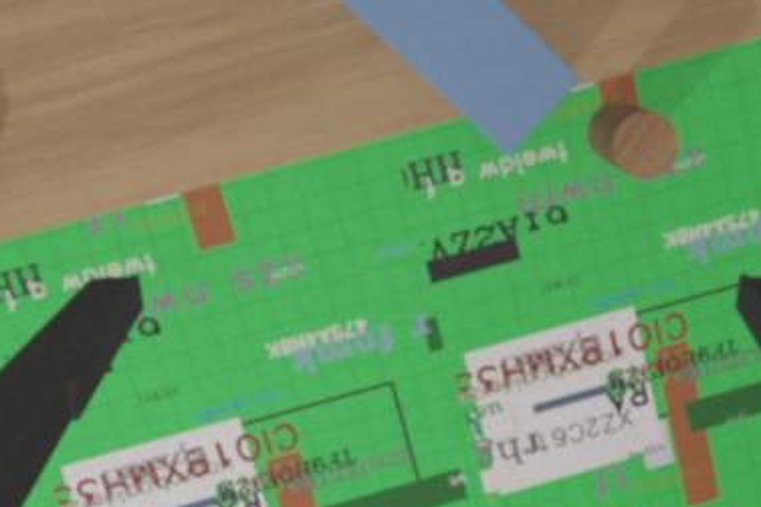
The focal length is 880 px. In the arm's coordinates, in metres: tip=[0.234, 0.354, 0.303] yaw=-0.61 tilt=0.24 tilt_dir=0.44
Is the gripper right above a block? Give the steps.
Block: pixel (426, 5)
Going straight down, the gripper lands at: (360, 85)
Offset right in the image ≈ 0.027 m
Offset up in the image ≈ 0.035 m
Image right, in the arm's axes = (cos(yaw), sin(yaw)) = (cos(-0.61), sin(-0.61)) = (0.820, -0.573)
Image up, in the arm's axes = (-sin(yaw), cos(yaw)) = (0.573, 0.820)
Move = offset right × image right + offset up × image up = 0.027 × (0.820, -0.573) + 0.035 × (0.573, 0.820) = (0.042, 0.013) m
New position = tip + move = (0.234, 0.354) + (0.042, 0.013) = (0.276, 0.367) m
Distance to move = √(0.042² + 0.013²) = 0.044 m
Lined up (within 0.02 m)? 0.044 ≥ 0.02, so no
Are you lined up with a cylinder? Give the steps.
Cylinder: pixel (632, 140)
Going straight down, the gripper lands at: (360, 85)
Offset right in the image ≈ 0.110 m
Offset up in the image ≈ -0.021 m
Image right, in the arm's axes = (cos(yaw), sin(yaw)) = (cos(-0.61), sin(-0.61)) = (0.820, -0.573)
Image up, in the arm's axes = (-sin(yaw), cos(yaw)) = (0.573, 0.820)
Move = offset right × image right + offset up × image up = 0.110 × (0.820, -0.573) + (-0.021) × (0.573, 0.820) = (0.078, -0.080) m
New position = tip + move = (0.234, 0.354) + (0.078, -0.080) = (0.312, 0.274) m
Distance to move = √(0.078² + (-0.080)²) = 0.112 m
Lined up (within 0.02 m)? 0.112 ≥ 0.02, so no
